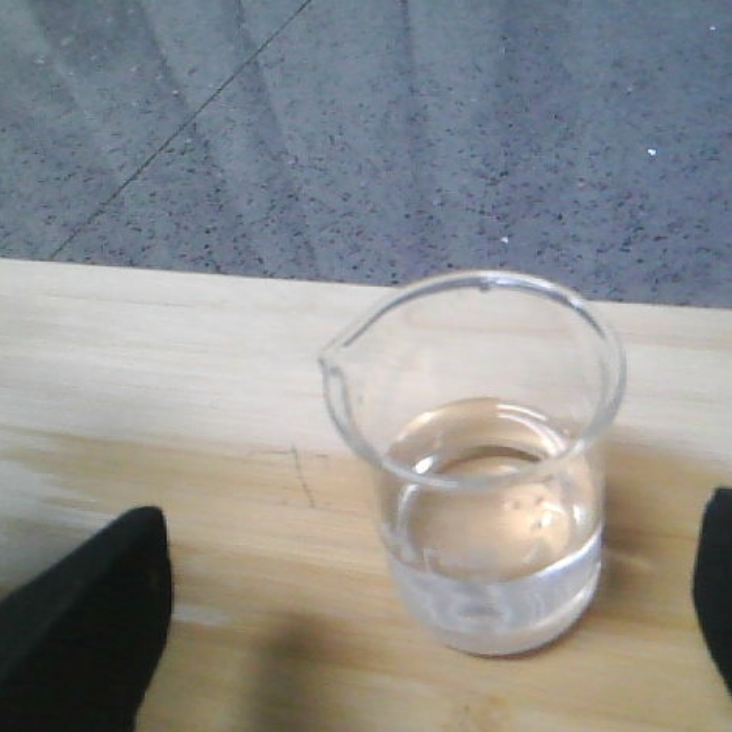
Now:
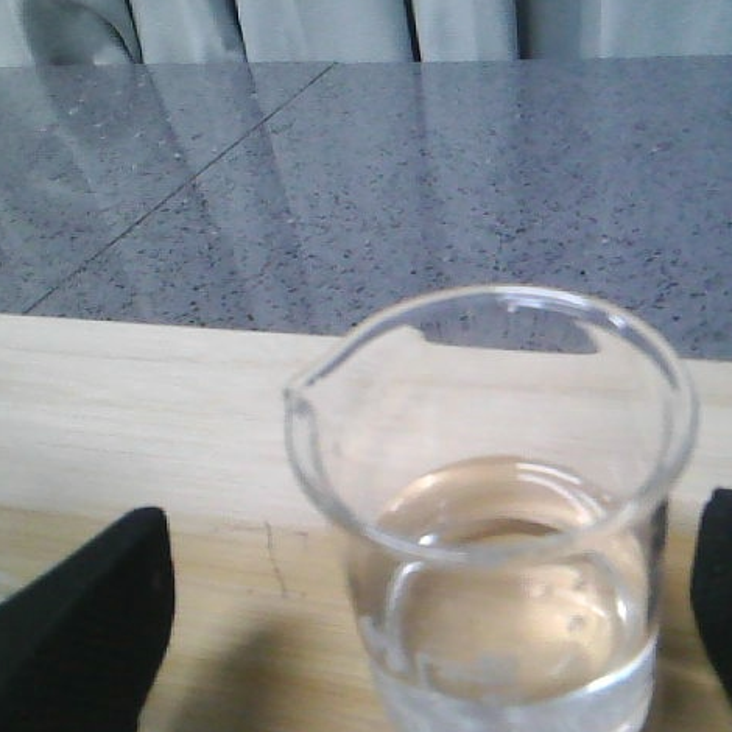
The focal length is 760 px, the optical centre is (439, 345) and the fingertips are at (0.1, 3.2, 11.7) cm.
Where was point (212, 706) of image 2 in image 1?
[260, 589]
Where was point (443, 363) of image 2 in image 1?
[437, 329]
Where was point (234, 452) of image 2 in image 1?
[261, 388]
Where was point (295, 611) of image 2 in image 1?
[321, 517]
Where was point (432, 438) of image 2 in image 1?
[429, 384]
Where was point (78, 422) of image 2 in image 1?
[123, 362]
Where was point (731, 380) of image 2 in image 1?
[680, 323]
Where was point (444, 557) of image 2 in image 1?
[444, 485]
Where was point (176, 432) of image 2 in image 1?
[210, 371]
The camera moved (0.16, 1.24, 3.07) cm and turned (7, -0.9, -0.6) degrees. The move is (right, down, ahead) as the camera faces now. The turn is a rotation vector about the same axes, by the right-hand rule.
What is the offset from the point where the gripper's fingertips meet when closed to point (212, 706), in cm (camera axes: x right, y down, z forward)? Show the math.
Match in image 1: (260, 589)
Lens distortion: small
With the camera's turn undone = (260, 589) rotated by (-7, 0.9, 0.6) degrees = (261, 693)
Disparity in x = 261 − 212 = 49 px
Pixels from centre = 261 − 439 = -178 px
Depth = (focal length × move right − pixels from centre × move ahead) ÷ disparity = (760 × 0.16 − (-178) × 3.07) ÷ 49 = (121.6 − (-546.46)) ÷ 49 = 668.06 ÷ 49 = 13.6 cm
Right of the camera = (x − centre x) × depth ÷ focal length = (212 − 439) × 13.6 ÷ 760 = -4.1 cm
Down from the camera = (y − centre y) × depth ÷ focal length = (706 − 345) × 13.6 ÷ 760 = 6.5 cm
Offset = (right, down, depth) − fingertips = (-4.1, 6.5, 13.6) − (0.1, 3.2, 11.7) = (-4.2, 3.3, 1.9) cm
If I closed now, would that point be between the fingertips? no
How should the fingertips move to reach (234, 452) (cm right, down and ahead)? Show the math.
Match in image 1: (261, 388)
Lens distortion: small
With the camera's turn undone = (261, 388) rotated by (-7, 0.9, 0.6) degrees = (270, 480)
Disparity in x = 270 − 234 = 36 px
Pixels from centre = 270 − 439 = -169 px
Depth = (focal length × move right − pixels from centre × move ahead) ÷ disparity = (760 × 0.16 − (-169) × 3.07) ÷ 36 = (121.6 − (-518.83)) ÷ 36 = 640.43 ÷ 36 = 17.8 cm
Right of the camera = (x − centre x) × depth ÷ focal length = (234 − 439) × 17.8 ÷ 760 = -4.8 cm
Down from the camera = (y − centre y) × depth ÷ focal length = (452 − 345) × 17.8 ÷ 760 = 2.5 cm
Offset = (right, down, depth) − fingertips = (-4.8, 2.5, 17.8) − (0.1, 3.2, 11.7) = (-4.9, -0.7, 6.1) cm
If I closed now, would that point be between the fingertips? no
